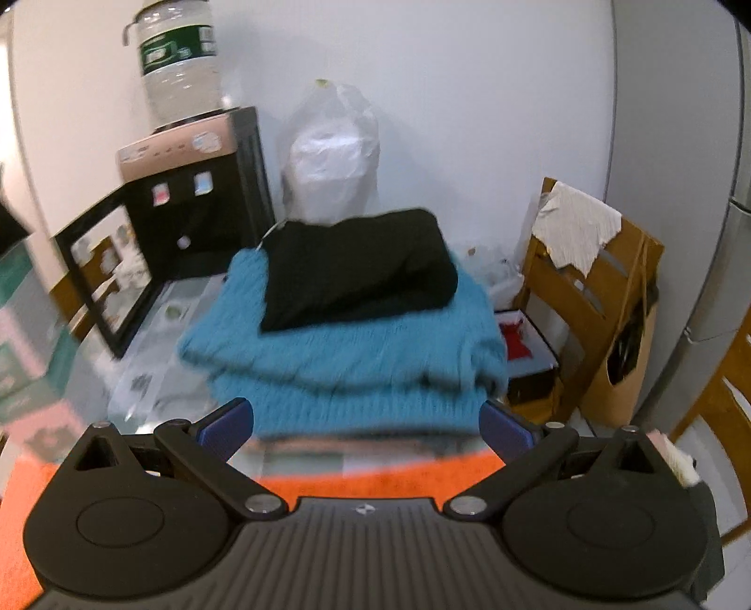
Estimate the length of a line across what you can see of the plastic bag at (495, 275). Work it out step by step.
True size: about 19.7 cm
Edge pixels: (474, 245), (513, 299)
Apparent size = sqrt((513 - 474)^2 + (299 - 245)^2) = 67 px
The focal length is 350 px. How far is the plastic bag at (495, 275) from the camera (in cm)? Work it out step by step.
Distance = focal length * true size / apparent size = 350 * 19.7 / 67 = 102.9 cm
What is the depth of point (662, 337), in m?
0.755
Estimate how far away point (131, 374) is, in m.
0.506
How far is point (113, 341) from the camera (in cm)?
52.9
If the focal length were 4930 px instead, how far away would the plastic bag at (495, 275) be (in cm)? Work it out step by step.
Distance = focal length * true size / apparent size = 4930 * 19.7 / 67 = 1449.6 cm
